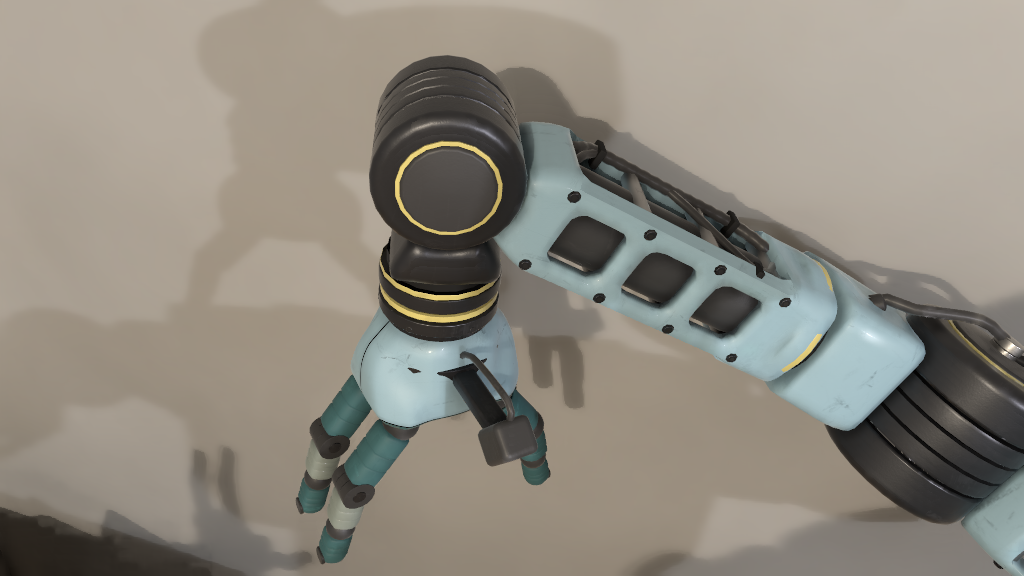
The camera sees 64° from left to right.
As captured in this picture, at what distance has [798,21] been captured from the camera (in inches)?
18.34

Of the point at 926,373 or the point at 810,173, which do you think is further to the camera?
the point at 810,173

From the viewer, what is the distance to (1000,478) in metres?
0.42

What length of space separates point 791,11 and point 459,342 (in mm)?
267

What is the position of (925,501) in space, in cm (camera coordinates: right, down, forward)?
(21.3, 11.0, 42.2)

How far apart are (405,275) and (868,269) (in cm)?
33.0

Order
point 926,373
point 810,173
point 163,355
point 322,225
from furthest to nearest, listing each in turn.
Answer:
1. point 163,355
2. point 322,225
3. point 810,173
4. point 926,373

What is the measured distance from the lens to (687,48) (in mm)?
491

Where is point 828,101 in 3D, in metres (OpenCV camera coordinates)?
(0.187, -0.110, 0.486)

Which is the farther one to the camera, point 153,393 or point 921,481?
point 153,393

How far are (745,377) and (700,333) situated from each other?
233mm

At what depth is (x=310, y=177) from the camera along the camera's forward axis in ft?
2.04

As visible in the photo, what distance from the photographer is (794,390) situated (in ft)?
1.38

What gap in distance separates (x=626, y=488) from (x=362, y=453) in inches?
13.98

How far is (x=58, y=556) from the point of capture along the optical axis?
108.2 cm

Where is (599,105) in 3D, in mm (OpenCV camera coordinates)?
(56, -117, 527)

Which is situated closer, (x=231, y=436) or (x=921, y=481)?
(x=921, y=481)

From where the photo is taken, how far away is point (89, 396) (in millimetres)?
860

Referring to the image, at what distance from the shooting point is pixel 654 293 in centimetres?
39.8

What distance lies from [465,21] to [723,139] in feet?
0.59

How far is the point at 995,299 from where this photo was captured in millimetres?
527

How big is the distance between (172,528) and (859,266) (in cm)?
81.2

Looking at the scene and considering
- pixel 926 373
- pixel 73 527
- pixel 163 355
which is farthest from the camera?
pixel 73 527
